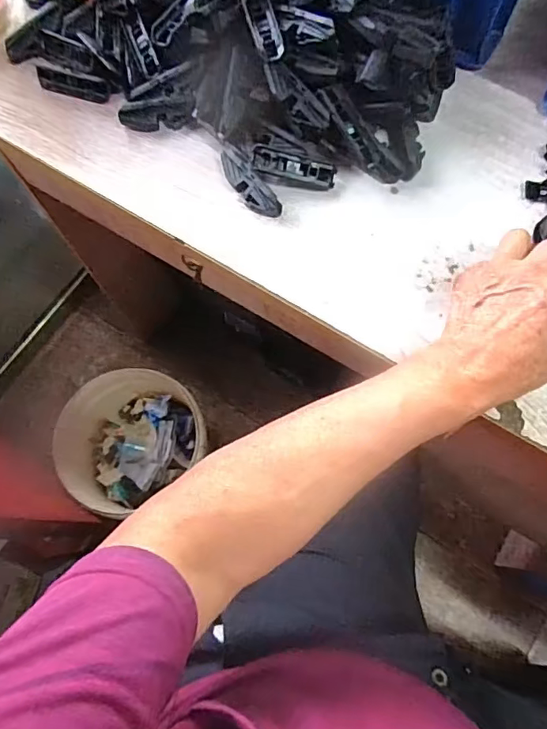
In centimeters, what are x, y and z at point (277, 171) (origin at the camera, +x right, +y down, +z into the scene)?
(0.4, -16.4, 42.9)

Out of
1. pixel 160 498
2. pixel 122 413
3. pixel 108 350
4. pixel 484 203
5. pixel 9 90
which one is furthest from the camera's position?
pixel 108 350

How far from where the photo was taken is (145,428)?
3.530 ft

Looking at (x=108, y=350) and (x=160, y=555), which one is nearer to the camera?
(x=160, y=555)

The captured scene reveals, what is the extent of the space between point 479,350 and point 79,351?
1.114 meters

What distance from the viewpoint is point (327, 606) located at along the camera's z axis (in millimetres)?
498

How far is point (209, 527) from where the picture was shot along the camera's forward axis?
30.2 cm

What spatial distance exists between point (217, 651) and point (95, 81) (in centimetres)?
52.7

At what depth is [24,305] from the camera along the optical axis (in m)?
1.576

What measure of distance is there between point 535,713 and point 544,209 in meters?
0.530

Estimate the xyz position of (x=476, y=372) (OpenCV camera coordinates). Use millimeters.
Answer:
(133, 5, 332)

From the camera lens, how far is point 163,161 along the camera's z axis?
449 mm

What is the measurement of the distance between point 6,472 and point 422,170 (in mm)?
1212

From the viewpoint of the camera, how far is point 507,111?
18.34 inches

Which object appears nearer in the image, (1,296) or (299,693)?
(299,693)

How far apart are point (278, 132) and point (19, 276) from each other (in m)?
1.312

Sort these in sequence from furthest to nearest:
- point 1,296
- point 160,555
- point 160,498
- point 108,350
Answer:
point 1,296 → point 108,350 → point 160,498 → point 160,555

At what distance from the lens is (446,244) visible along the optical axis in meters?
0.423

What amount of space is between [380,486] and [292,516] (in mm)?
251

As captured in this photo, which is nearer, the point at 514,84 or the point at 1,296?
the point at 514,84

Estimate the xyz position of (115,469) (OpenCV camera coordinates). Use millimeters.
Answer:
(-330, 218, 1053)

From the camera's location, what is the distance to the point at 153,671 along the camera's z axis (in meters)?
0.241

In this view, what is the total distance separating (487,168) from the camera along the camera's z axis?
0.442 metres
